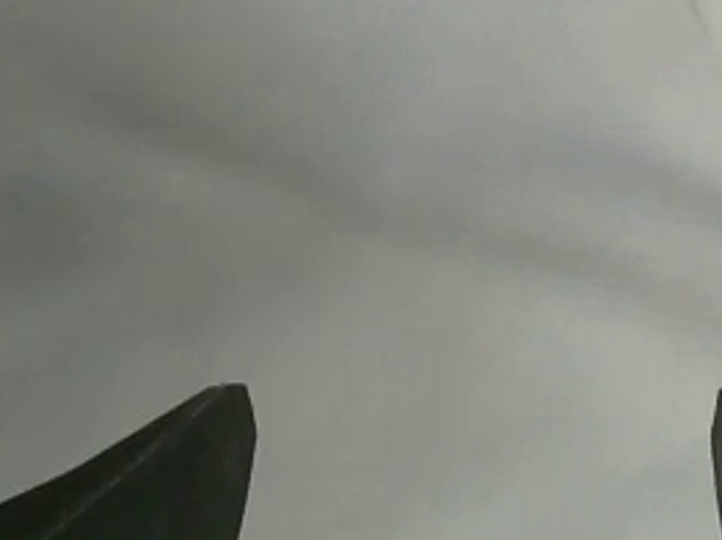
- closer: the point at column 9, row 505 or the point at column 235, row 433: The point at column 9, row 505
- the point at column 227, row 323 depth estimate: 18.9 centimeters
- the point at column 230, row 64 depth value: 17.7 centimeters
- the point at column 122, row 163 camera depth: 17.4 centimeters
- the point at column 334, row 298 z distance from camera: 19.7 centimeters
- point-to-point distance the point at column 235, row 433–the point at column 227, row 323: 4.9 centimeters
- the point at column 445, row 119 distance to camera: 19.6 centimeters
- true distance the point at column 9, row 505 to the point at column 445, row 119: 11.4 centimeters
